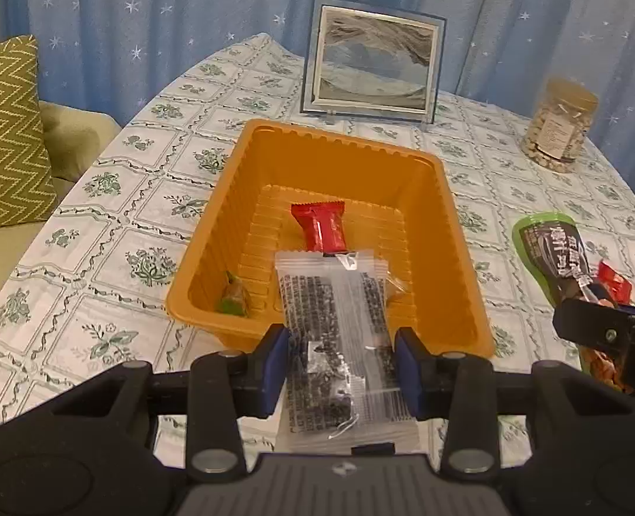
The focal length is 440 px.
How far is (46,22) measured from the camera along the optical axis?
81.8cm

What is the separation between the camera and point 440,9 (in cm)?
70.7

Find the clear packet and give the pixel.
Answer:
(338, 322)

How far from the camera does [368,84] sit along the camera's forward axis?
597mm

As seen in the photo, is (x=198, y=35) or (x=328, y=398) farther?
(x=198, y=35)

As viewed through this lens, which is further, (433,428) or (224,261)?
(224,261)

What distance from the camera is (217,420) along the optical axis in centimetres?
7.4

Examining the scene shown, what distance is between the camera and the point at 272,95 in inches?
25.06

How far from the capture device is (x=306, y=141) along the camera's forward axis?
444 mm

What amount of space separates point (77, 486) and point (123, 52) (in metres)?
1.03

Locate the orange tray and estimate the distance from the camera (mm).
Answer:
[249,187], 411 mm

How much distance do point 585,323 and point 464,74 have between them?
30.67 inches

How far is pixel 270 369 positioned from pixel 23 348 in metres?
0.27

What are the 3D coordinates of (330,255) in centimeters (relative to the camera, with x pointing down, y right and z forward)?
(-0.1, 0.5, 17.4)

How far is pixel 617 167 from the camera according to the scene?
93.9cm

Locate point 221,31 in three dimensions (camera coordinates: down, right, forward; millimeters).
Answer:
(-474, -209, 824)

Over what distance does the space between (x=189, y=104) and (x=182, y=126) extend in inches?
2.63

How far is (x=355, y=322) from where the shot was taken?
0.15 m

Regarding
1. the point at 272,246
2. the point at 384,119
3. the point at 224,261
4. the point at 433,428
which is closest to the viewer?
the point at 433,428
